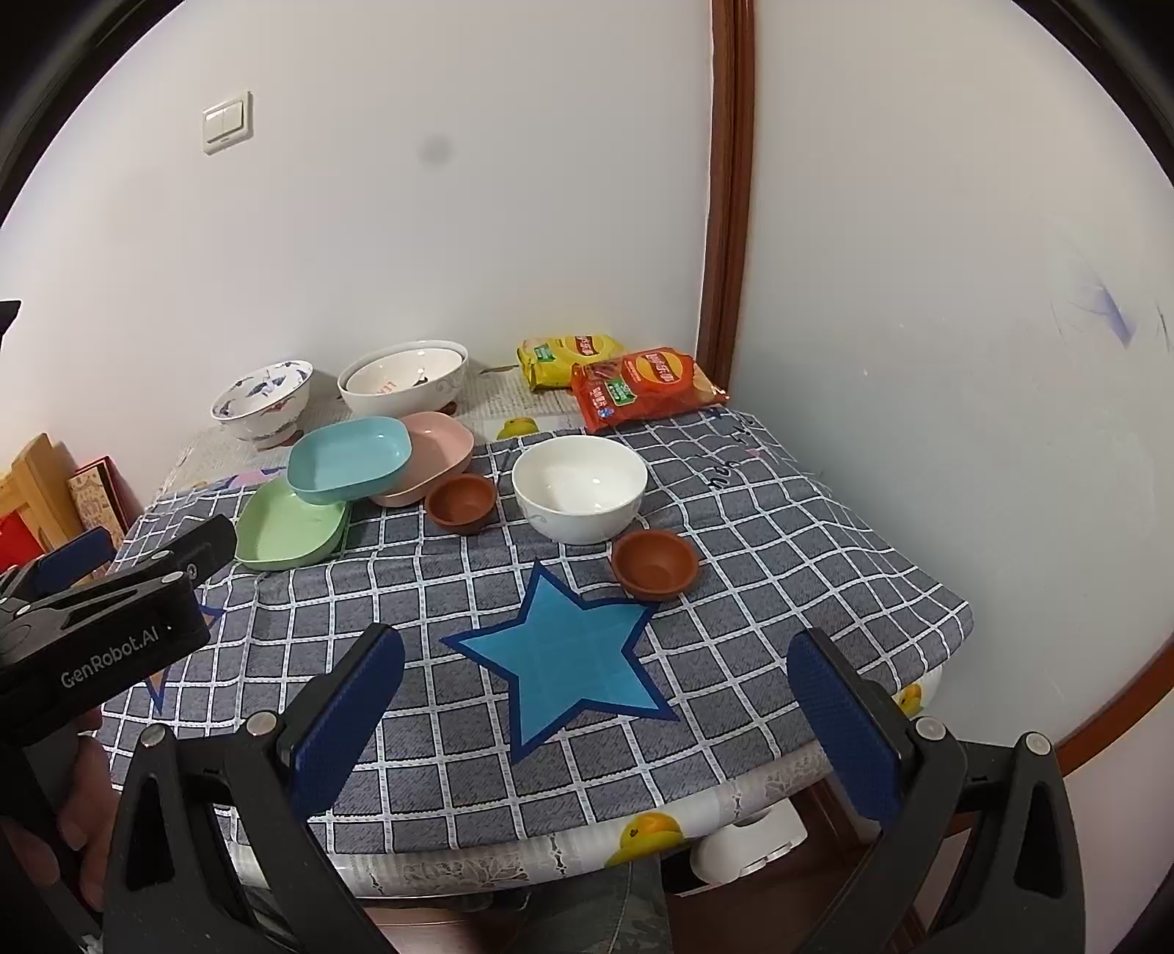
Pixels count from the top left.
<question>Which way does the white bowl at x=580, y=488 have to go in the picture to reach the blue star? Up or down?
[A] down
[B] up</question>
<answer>A</answer>
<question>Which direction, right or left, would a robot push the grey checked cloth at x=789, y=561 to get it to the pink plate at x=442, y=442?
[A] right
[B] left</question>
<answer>B</answer>
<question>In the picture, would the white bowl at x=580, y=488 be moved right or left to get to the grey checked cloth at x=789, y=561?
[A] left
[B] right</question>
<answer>B</answer>
